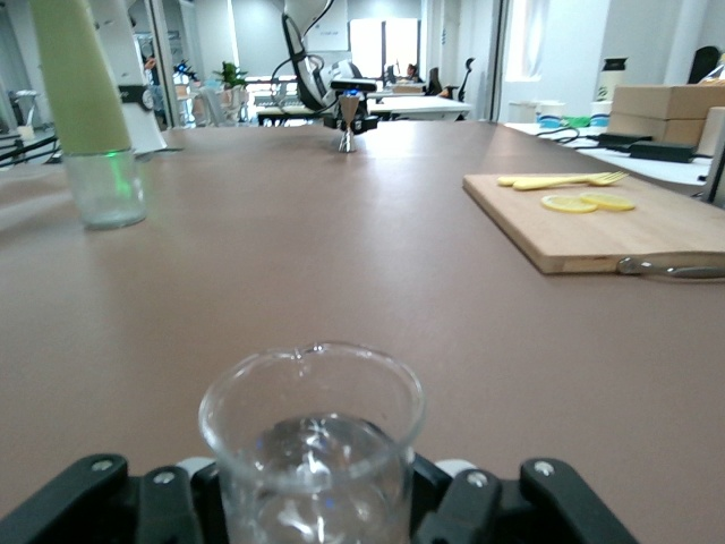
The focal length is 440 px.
The point at (684, 416) has a depth from the camera of 0.208 m.
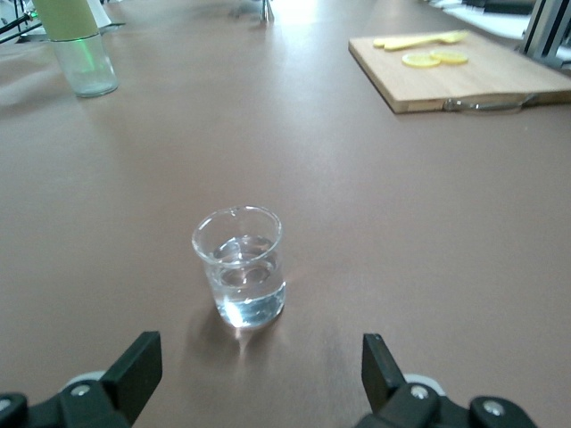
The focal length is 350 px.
The point at (279, 112) has a depth from the camera of 0.457 m.
